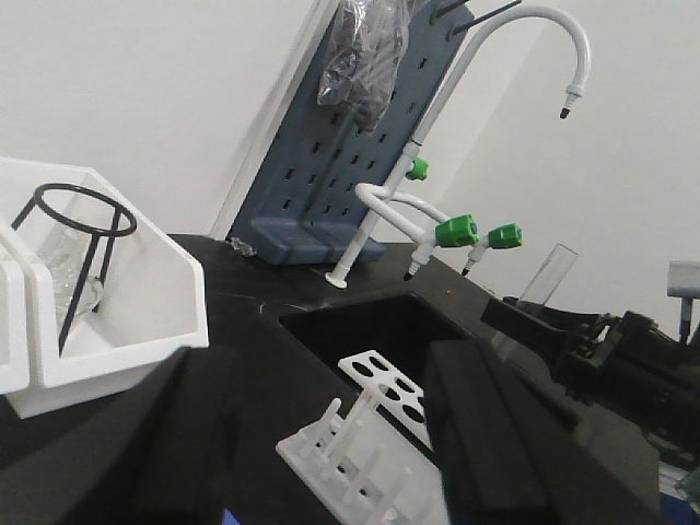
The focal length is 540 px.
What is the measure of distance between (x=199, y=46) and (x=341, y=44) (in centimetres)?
20.2

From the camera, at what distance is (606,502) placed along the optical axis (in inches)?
2.84

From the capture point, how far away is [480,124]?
148.3 cm

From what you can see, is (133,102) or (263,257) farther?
(263,257)

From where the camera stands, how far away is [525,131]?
144.0cm

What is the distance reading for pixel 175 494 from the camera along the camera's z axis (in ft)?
0.241

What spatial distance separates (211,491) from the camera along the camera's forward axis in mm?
85

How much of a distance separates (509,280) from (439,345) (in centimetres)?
143.4

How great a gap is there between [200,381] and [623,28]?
4.928 ft

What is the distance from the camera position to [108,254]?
512mm

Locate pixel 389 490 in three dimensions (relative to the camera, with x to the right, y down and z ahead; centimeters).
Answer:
(4.5, 20.5, 46.0)

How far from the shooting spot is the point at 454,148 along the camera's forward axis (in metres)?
1.444

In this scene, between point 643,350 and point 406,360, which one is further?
point 406,360

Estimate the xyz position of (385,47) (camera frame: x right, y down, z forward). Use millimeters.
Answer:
(76, -298, 824)

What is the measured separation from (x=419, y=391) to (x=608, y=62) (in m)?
1.146

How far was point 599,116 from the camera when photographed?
4.396 feet

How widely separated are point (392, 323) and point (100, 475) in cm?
101.0

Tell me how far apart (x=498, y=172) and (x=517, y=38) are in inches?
13.35

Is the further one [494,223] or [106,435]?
[494,223]

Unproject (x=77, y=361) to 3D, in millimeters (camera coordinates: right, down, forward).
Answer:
(-180, 81, 384)

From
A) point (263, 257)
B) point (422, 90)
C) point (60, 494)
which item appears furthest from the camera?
point (422, 90)

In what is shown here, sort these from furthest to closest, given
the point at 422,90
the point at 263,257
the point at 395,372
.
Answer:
1. the point at 422,90
2. the point at 263,257
3. the point at 395,372

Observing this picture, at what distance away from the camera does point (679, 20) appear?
49.01 inches
